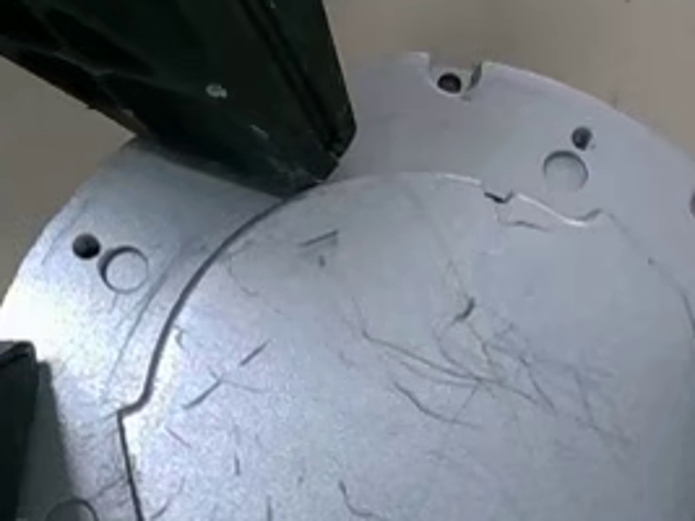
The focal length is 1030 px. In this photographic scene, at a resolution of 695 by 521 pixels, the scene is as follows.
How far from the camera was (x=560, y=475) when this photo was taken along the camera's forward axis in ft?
0.319

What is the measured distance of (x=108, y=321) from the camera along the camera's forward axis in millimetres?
100

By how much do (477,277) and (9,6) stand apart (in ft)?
0.176

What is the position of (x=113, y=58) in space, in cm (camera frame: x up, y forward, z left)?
(1.9, 9.7, 2.3)

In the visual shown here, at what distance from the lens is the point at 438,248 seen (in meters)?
0.102

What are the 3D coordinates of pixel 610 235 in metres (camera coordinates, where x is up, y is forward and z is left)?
(0.003, 0.105, -0.026)

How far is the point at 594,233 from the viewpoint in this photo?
0.105 meters

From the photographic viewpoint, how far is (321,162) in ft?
0.333

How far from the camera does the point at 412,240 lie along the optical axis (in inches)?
4.03

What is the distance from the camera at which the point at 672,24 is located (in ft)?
0.523

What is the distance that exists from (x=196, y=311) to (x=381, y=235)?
20 mm

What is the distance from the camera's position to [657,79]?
0.157 meters

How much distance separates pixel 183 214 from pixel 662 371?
0.049 m

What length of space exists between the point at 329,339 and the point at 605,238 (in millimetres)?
29

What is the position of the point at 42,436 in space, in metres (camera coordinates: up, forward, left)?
(-0.017, 0.096, 0.029)

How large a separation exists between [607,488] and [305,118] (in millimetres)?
46

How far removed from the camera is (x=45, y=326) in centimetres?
9.9

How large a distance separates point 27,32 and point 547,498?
0.223 ft
